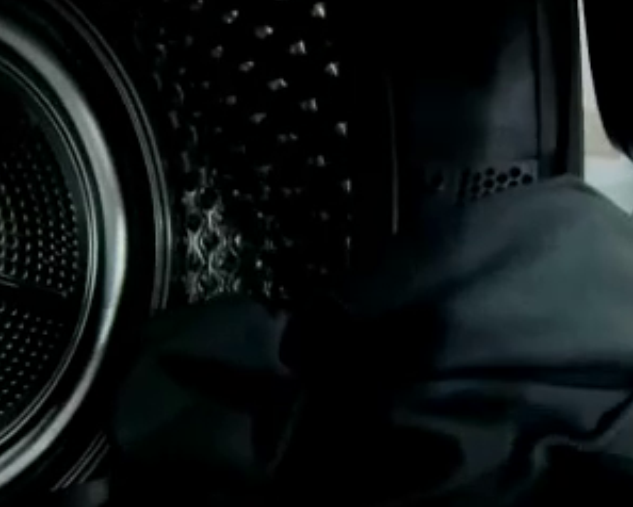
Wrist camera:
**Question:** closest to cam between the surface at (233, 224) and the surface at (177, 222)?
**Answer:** the surface at (233, 224)

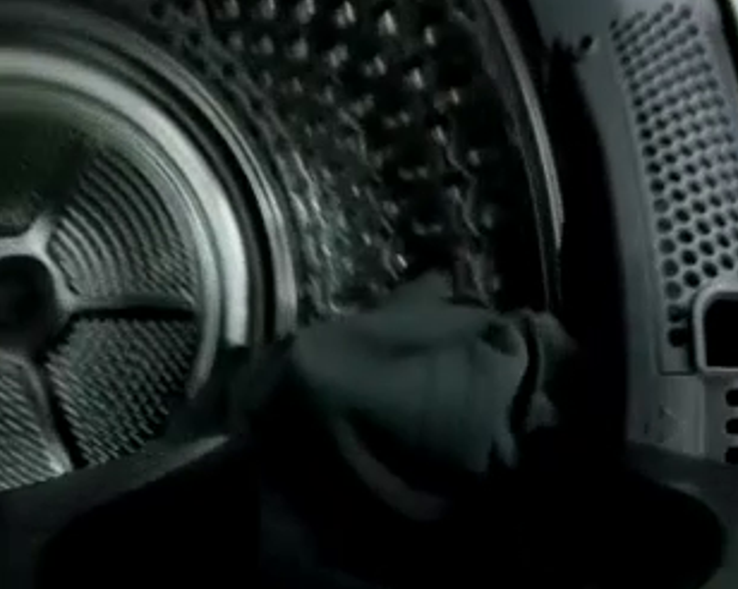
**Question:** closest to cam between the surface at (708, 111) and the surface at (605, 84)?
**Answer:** the surface at (708, 111)

